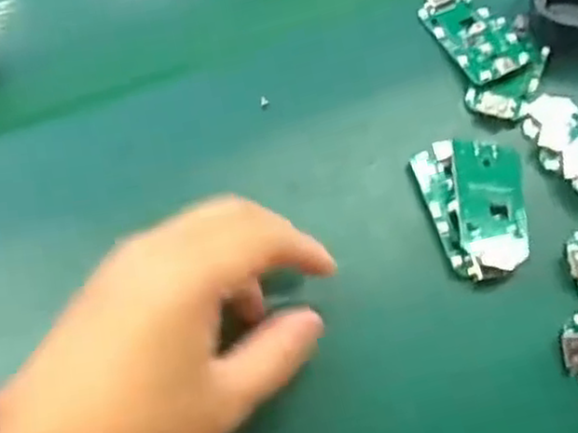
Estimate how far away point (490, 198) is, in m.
0.30
